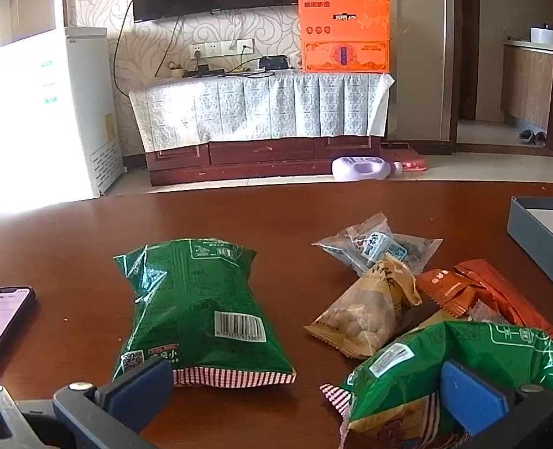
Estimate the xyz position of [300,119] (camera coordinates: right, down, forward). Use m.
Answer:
(0.106, -0.501, 1.903)

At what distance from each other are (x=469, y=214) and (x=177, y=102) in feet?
5.47

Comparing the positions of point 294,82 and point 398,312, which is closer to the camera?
point 398,312

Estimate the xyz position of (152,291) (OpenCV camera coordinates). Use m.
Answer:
(-0.084, 0.044, 0.266)

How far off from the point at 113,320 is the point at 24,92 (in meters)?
1.77

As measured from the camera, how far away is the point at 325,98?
72.68 inches

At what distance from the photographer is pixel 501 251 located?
39.1 cm

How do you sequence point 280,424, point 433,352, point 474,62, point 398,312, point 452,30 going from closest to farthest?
point 433,352 → point 280,424 → point 398,312 → point 452,30 → point 474,62

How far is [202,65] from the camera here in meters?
2.14

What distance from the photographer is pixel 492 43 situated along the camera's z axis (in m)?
3.12

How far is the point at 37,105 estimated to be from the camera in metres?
1.62

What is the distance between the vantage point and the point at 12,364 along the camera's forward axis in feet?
0.92

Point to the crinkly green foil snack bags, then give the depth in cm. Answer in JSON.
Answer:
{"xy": [198, 306], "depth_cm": 25.6}

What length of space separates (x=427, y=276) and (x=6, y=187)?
2.13 m

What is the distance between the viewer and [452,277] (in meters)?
0.31

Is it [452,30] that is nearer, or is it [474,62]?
[452,30]

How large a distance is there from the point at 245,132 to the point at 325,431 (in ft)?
5.98

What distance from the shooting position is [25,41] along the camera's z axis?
146.5 centimetres
